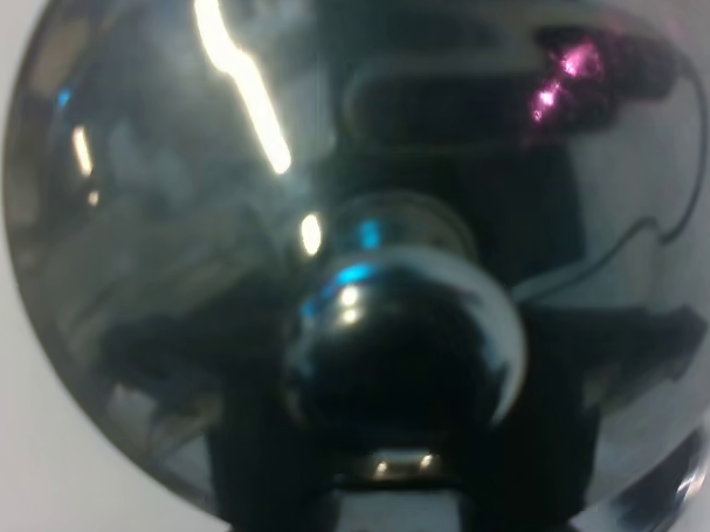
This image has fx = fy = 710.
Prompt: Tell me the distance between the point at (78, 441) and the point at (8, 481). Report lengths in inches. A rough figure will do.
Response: About 1 in, straight-line.

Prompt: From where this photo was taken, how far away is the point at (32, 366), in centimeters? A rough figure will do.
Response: I'd say 22 cm.

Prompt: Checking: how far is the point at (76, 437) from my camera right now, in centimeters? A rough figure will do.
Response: Roughly 23 cm from the viewpoint.

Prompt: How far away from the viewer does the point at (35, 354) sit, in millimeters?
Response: The point at (35, 354) sits about 223 mm away.

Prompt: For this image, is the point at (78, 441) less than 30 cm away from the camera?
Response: Yes

